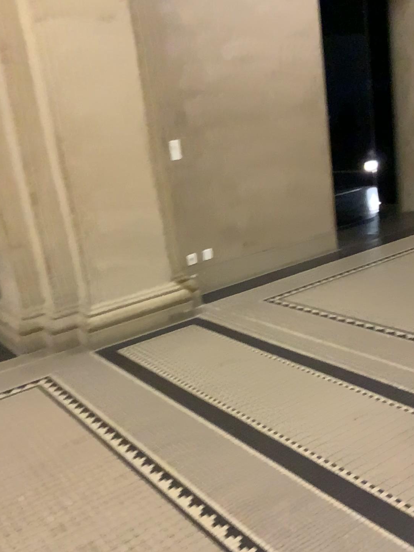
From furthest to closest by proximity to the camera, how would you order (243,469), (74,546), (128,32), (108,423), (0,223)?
(0,223), (128,32), (108,423), (243,469), (74,546)

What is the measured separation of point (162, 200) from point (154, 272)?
531 mm

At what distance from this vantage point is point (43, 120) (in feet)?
12.6

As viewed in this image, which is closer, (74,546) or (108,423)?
(74,546)

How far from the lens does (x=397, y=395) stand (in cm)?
282

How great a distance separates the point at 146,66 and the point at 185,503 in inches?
126

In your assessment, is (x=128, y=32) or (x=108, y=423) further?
(x=128, y=32)

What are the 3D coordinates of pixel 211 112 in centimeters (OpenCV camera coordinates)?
(4, -130, 484)

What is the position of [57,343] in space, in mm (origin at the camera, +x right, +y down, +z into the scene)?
(-1020, 462, 4172)

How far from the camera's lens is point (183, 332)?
409cm

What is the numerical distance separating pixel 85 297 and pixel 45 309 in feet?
0.95

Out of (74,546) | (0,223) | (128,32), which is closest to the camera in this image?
(74,546)

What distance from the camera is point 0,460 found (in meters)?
2.78

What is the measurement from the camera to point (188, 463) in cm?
252

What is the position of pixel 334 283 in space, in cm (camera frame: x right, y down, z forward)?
(98, 6, 464)

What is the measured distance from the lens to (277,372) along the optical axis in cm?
328

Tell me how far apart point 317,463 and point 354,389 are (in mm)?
674

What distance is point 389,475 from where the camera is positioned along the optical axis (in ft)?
7.32

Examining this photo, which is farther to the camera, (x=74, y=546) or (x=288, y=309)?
(x=288, y=309)

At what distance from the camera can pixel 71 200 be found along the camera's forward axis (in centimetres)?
397

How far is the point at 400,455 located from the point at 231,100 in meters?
3.40

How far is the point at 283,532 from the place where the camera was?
79.4 inches

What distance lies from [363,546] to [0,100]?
3304mm
